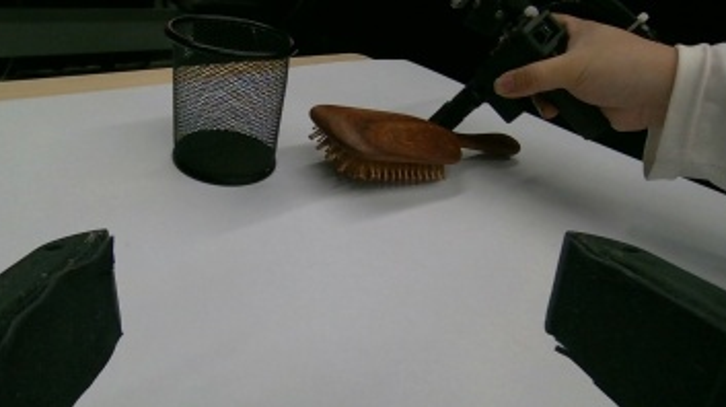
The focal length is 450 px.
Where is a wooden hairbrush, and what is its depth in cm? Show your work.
Position in the image: (385, 146)
Endpoints: (408, 182), (416, 118)
Size in pixels = sqrt((416 - 408)**2 + (182 - 118)**2) = 64 px
Real size ~ 5.3 cm
Depth = focal length * real size / size in pixels = 450 * 5.3 / 64 = 37.3 cm
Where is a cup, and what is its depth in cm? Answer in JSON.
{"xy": [233, 52], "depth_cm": 27.3}
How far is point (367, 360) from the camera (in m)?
0.23
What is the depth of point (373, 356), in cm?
23.3
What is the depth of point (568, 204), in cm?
41.1
